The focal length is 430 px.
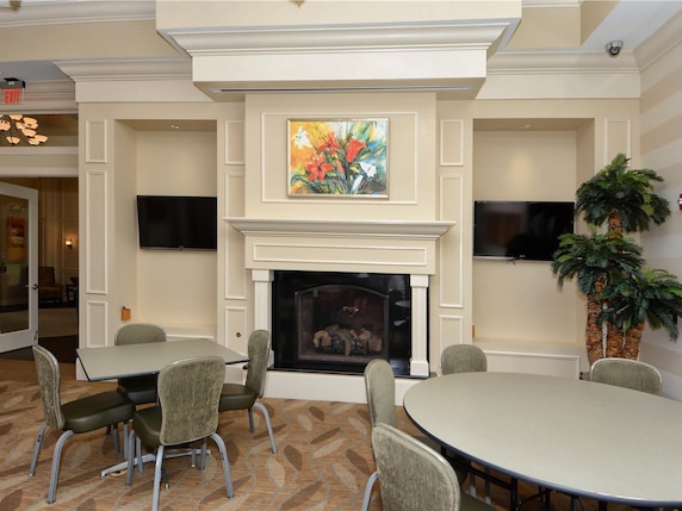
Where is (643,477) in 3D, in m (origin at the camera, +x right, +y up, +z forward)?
(1.05, -0.77, 1.47)

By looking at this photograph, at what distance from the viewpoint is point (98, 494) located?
274 centimetres

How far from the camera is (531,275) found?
4.99 meters

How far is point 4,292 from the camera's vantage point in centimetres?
629

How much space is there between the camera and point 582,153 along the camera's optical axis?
475 centimetres

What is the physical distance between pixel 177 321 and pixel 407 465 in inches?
182

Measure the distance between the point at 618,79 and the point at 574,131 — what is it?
72 cm

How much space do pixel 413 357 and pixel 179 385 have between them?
8.59ft

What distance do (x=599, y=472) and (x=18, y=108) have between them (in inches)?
276

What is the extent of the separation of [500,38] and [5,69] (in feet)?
17.8

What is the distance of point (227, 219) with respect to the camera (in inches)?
176

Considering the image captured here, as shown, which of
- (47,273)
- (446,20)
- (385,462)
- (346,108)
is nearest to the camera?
(385,462)

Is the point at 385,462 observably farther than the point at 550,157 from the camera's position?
No

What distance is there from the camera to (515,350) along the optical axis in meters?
4.60

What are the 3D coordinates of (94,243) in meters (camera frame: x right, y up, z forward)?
(-2.84, 0.14, 5.08)

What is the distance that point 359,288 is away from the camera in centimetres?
461

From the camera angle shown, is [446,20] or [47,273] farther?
[47,273]

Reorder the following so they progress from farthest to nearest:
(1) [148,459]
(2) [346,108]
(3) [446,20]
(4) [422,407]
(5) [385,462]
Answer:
(2) [346,108], (3) [446,20], (1) [148,459], (4) [422,407], (5) [385,462]

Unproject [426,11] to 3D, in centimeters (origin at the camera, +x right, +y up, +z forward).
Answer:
(73, 209, 369)

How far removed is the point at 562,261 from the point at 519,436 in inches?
95.5

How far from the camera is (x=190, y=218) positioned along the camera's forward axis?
17.5 ft

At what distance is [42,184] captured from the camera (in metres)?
11.4
